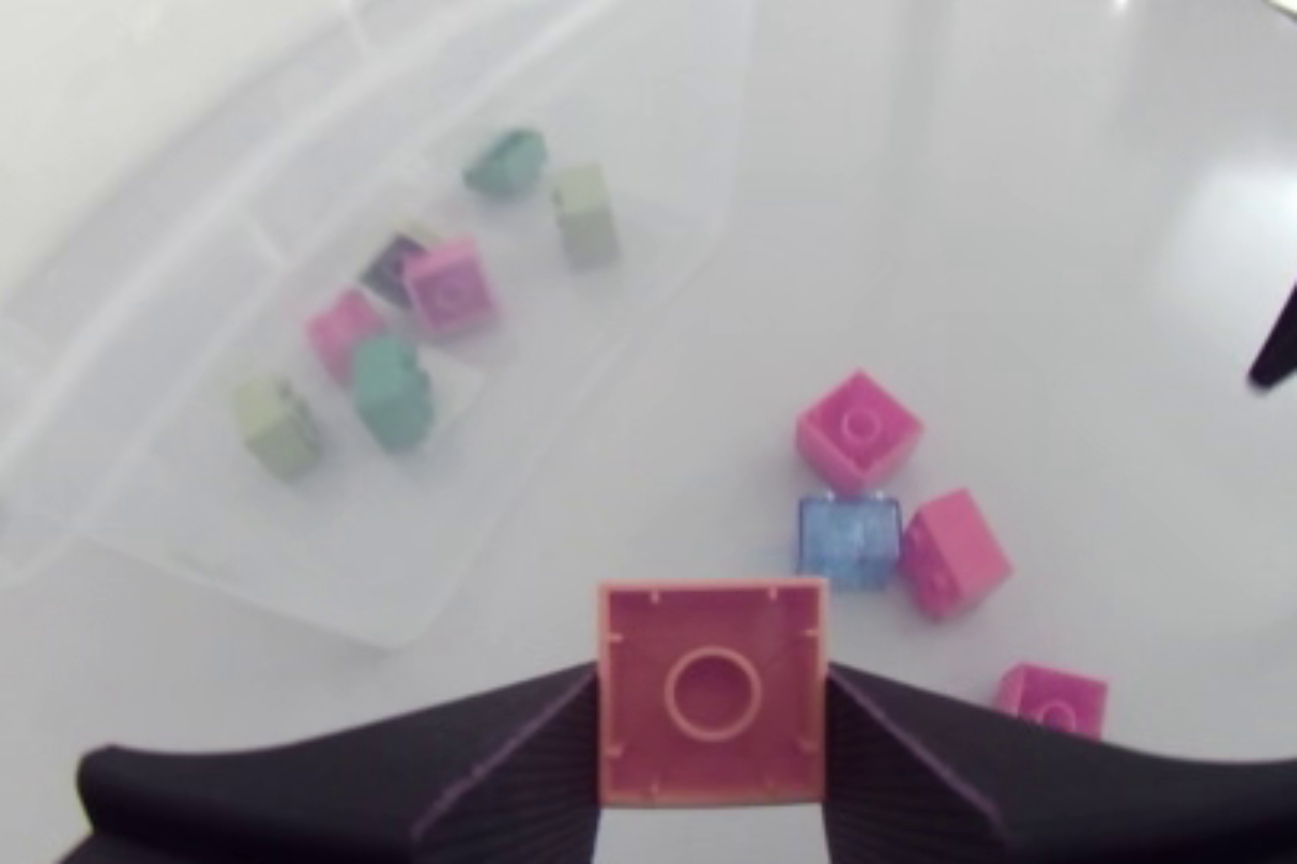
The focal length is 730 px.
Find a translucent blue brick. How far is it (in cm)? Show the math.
Position in the image: (845, 521)
Opposite edges: (800, 542), (900, 542)
Span in pixels = 900 - 800 = 100 px
Actual span ≈ 3.0 cm
Depth = focal length × actual span / span in pixels = 730 × 3.0 / 100 = 21.9 cm
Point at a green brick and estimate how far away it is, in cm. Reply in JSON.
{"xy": [274, 422], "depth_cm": 12.2}
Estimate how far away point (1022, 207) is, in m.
0.318
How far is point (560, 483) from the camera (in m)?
0.258
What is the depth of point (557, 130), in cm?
15.5
